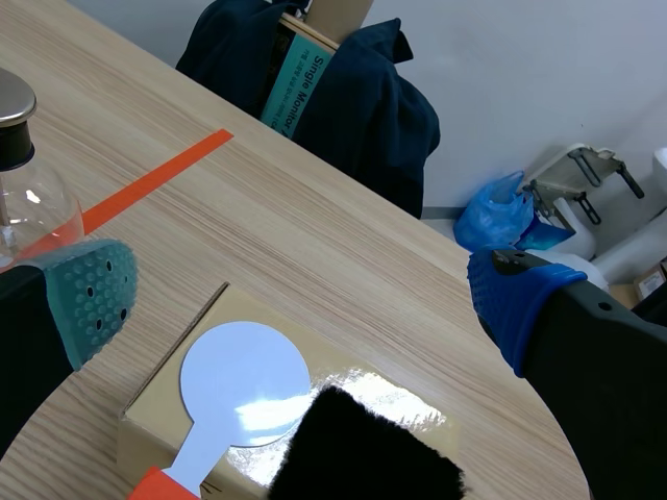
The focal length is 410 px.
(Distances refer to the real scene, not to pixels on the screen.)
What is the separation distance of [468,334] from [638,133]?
2146 mm

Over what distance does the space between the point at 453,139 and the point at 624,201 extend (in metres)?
1.180

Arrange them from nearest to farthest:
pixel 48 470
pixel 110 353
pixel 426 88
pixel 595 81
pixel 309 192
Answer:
pixel 48 470
pixel 110 353
pixel 309 192
pixel 426 88
pixel 595 81

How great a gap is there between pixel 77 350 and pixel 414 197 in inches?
25.27

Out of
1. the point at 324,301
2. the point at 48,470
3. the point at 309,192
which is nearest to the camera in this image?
the point at 48,470

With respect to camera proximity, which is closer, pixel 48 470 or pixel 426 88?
pixel 48 470

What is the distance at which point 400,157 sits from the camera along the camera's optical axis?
66.4cm

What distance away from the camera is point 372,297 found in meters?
0.442

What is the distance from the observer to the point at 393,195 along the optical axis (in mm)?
685

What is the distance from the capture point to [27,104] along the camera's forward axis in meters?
0.214

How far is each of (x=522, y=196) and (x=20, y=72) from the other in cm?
182.7

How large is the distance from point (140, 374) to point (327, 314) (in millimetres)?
174

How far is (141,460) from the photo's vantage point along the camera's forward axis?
209 mm

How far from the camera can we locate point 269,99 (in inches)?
24.45

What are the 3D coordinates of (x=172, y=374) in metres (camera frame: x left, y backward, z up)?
(0.085, -0.205, -0.064)

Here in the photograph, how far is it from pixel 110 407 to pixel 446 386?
0.965ft

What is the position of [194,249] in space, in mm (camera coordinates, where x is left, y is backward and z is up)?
(138, -386, -2)

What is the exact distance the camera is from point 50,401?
26.2cm

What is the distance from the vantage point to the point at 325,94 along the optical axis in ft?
1.890

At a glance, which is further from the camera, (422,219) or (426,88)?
(422,219)

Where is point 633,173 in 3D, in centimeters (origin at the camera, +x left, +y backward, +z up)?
(-149.7, -205.3, 38.0)

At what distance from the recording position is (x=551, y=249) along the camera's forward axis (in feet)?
6.736
